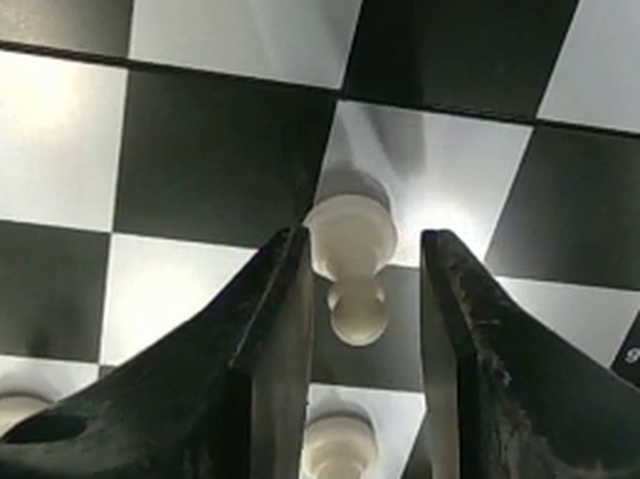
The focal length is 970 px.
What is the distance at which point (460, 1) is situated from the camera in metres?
0.14

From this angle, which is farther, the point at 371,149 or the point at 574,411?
the point at 371,149

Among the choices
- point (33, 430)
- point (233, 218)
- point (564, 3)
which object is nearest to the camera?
point (33, 430)

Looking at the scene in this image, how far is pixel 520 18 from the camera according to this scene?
139mm

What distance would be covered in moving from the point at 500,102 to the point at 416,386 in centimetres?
6.5

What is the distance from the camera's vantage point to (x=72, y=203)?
15.8 cm

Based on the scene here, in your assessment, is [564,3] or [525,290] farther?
[525,290]

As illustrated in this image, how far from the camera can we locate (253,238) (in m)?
0.16

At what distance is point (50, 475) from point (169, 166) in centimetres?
11.3

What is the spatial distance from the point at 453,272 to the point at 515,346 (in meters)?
0.03

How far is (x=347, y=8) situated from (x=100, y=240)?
5.8 cm

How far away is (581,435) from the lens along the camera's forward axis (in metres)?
0.07

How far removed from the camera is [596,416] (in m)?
0.08

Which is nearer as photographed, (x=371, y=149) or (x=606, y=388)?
(x=606, y=388)

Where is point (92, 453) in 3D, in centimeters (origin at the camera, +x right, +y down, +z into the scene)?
(-1.6, 1.5, 7.1)

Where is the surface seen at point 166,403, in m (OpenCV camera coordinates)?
(-0.013, 0.014, 0.086)

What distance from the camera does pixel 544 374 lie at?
91mm

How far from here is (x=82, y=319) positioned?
0.17 m

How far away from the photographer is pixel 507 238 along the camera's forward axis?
0.17 meters

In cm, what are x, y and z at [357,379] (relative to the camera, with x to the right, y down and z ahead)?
(0.7, 2.6, 18.7)

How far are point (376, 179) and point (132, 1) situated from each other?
0.05m

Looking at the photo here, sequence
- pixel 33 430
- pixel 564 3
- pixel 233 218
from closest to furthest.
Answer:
pixel 33 430, pixel 564 3, pixel 233 218

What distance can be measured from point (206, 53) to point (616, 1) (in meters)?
0.06
